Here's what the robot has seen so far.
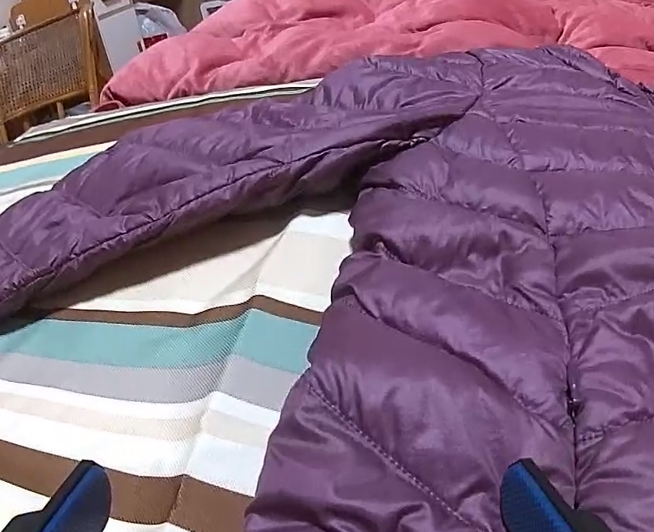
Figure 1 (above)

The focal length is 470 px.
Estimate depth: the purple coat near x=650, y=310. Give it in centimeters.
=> Its depth is about 13.3 cm.
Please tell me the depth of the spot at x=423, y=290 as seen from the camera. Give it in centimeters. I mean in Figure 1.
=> Roughly 15.7 cm.
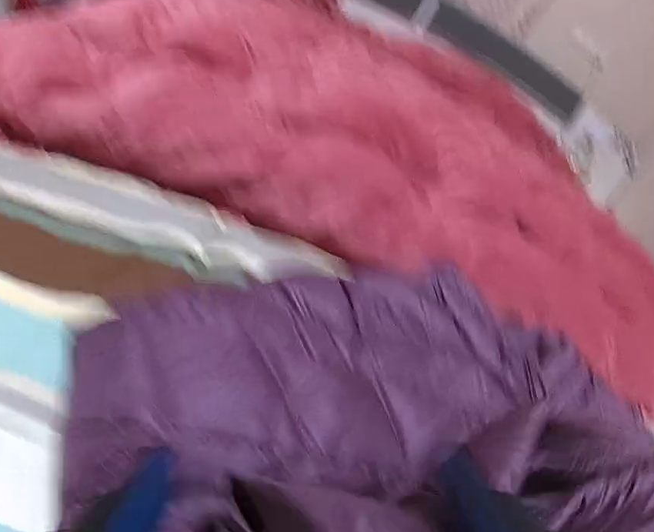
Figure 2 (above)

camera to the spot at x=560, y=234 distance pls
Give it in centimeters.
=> The spot at x=560, y=234 sits about 76.6 cm away.
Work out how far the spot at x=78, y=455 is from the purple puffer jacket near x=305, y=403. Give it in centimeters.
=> My estimate is 9.4 cm.
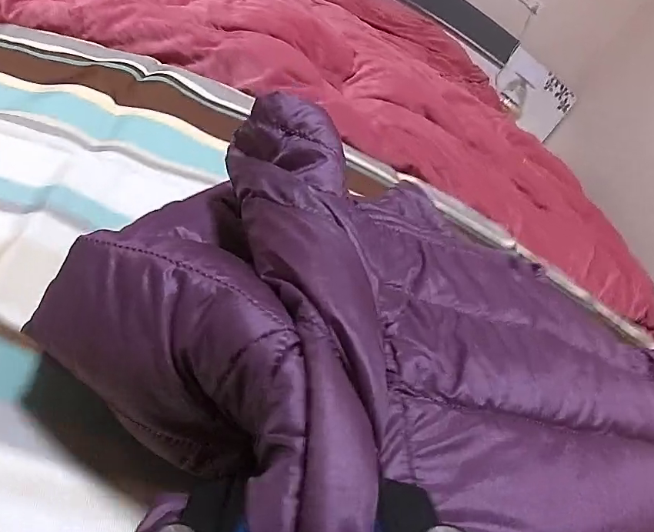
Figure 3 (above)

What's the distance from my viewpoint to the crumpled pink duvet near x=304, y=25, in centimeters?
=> About 72.6 cm from the camera.
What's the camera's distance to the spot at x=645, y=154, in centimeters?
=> I'd say 180.7 cm.
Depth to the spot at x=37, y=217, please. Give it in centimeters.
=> It's about 18.9 cm away.
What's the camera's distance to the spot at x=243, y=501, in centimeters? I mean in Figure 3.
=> It's roughly 8.3 cm from the lens.
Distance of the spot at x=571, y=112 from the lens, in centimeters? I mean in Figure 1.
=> 26.2 cm, roughly.
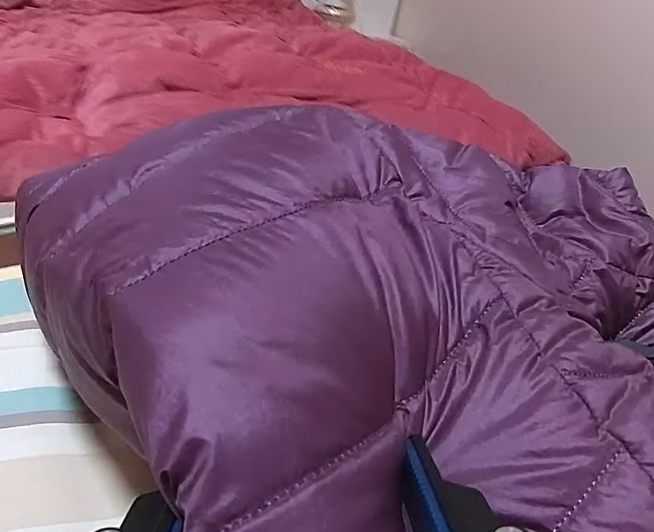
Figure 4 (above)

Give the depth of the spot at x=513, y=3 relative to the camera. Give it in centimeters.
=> Its depth is about 162.2 cm.
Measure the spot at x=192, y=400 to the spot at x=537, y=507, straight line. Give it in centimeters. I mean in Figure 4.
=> Estimated: 9.2 cm.
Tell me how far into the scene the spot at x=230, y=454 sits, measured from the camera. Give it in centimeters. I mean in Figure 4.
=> 9.0 cm or so.
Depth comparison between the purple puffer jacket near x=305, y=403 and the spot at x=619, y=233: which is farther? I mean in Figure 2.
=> The spot at x=619, y=233 sits farther back.
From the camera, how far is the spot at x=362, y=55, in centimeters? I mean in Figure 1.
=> Around 51.0 cm.
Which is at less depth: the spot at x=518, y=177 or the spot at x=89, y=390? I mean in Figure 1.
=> Going with the spot at x=89, y=390.
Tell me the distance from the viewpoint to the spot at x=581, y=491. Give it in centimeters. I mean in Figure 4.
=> Its depth is about 10.5 cm.
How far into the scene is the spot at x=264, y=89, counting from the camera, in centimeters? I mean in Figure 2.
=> That's 62.2 cm.
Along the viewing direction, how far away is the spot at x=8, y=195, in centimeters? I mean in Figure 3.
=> It's about 19.3 cm away.
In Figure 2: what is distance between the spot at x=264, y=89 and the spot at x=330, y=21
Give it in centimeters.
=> Best guess: 114.6 cm.
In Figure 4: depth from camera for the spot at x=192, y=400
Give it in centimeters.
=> About 9.6 cm.
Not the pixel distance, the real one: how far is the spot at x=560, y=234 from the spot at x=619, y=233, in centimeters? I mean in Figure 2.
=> Somewhere around 48.6 cm.
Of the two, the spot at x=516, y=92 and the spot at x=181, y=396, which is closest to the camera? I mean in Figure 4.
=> The spot at x=181, y=396 is closer.
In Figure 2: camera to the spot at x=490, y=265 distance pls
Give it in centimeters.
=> Maybe 52.9 cm.
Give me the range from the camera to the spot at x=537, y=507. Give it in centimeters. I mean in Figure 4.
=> It's 10.3 cm away.
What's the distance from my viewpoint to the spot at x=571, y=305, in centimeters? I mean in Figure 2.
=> I'd estimate 57.3 cm.
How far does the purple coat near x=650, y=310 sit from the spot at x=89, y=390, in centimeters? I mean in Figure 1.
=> Roughly 21.2 cm.
